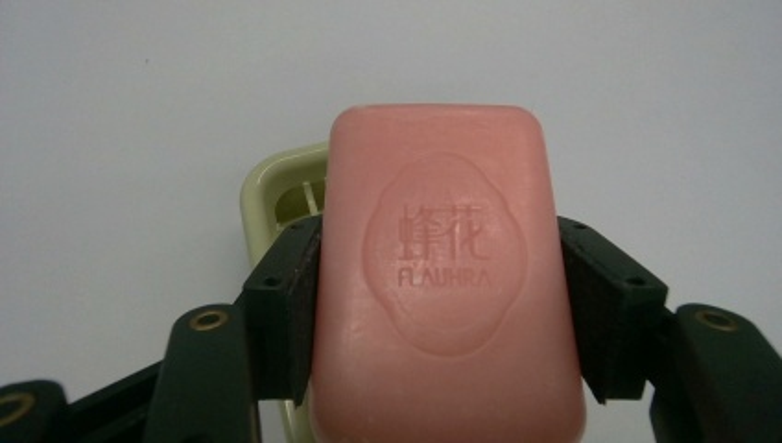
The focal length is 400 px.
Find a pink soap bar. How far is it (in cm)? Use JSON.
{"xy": [447, 360], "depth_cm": 7.2}
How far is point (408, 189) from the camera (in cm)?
8.4
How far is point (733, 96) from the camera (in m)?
0.221
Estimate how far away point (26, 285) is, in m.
0.157
